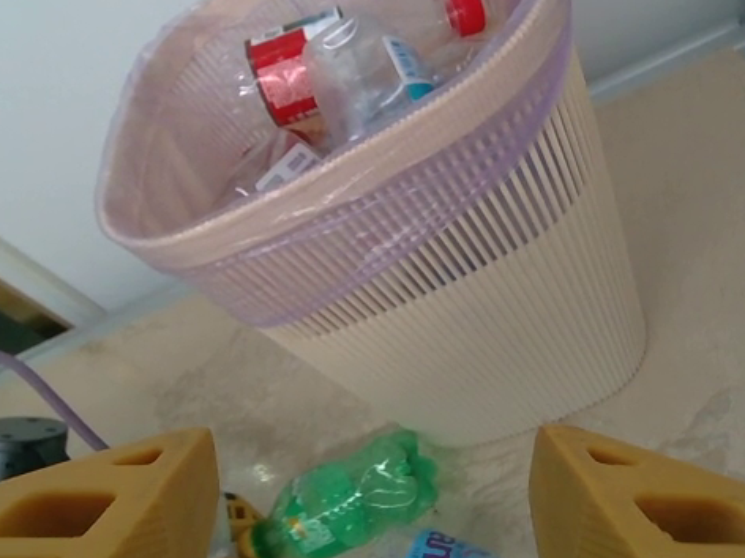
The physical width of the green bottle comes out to 60 mm.
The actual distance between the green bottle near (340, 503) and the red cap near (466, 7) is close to 345 mm.
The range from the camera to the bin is 289 mm.
